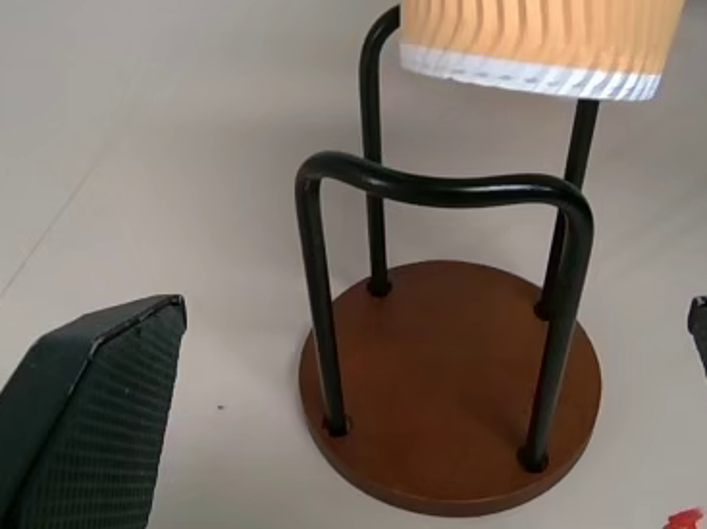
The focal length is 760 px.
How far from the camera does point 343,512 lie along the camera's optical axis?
0.234 metres

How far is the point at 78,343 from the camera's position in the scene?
7.8 cm

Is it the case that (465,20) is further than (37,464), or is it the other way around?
(465,20)

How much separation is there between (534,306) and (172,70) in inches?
10.41

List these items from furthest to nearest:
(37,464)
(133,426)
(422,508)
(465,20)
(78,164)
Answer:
(78,164)
(422,508)
(465,20)
(133,426)
(37,464)

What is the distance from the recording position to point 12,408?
0.225 feet

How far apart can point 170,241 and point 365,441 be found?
0.450 ft

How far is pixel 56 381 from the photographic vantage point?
0.234 ft

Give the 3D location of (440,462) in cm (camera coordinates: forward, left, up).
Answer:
(23.4, -2.6, -6.1)

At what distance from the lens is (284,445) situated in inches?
9.94

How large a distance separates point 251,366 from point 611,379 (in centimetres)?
12.7

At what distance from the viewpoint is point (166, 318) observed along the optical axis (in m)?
0.099

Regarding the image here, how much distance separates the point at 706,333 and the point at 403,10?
0.102m

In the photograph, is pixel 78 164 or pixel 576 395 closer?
pixel 576 395

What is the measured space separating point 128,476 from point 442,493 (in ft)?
0.523

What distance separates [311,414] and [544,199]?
11.9 cm

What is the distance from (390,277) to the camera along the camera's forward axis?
29.0cm

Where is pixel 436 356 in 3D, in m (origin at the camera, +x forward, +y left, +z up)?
(0.264, -0.028, -0.032)

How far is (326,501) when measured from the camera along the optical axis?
237mm

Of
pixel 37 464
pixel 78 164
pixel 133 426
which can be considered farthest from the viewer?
pixel 78 164

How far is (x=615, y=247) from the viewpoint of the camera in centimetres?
31.1

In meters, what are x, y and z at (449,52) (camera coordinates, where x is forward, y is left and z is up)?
(0.161, -0.020, 0.045)

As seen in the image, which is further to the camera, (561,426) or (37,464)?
(561,426)
